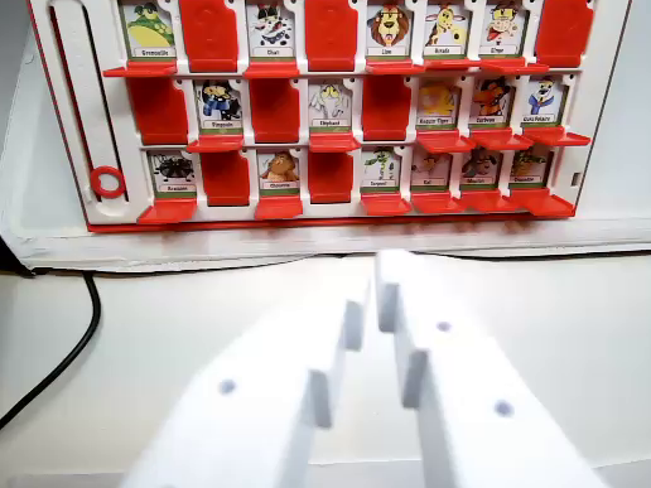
Question: Would you say the spot at pixel (x=519, y=39) or the spot at pixel (x=321, y=366) is farther from the camera?
Answer: The spot at pixel (x=519, y=39)

Question: how far is it the spot at pixel (x=640, y=373) to the spot at pixel (x=76, y=338)
Answer: Around 34.3 centimetres

Question: Give an estimate of the distance between the spot at pixel (x=212, y=155) and the spot at pixel (x=124, y=414).
Answer: Around 15.5 centimetres

Question: What's the camera depth reading for the spot at pixel (x=150, y=281)?
Answer: Around 28.3 centimetres

